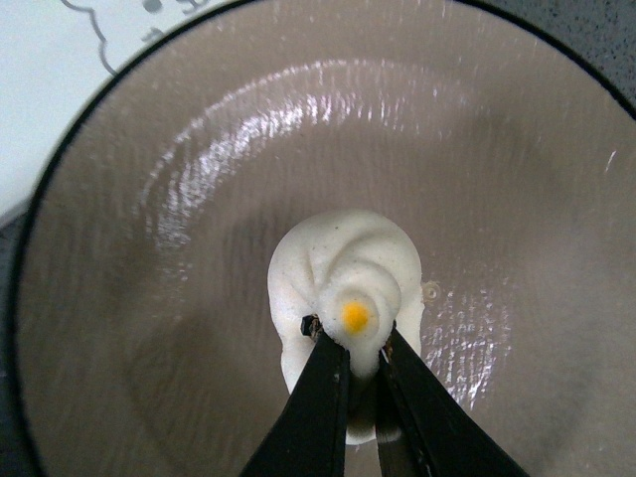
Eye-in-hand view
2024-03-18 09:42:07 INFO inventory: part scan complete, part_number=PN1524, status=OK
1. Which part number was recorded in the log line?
PN1524
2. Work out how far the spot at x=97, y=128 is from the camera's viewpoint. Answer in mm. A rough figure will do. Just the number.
123
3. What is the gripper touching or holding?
a cream-white bun-like object
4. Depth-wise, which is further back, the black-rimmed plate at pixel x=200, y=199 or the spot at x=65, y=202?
black-rimmed plate at pixel x=200, y=199
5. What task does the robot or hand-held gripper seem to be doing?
picking up or placing a bun-like item on a dish
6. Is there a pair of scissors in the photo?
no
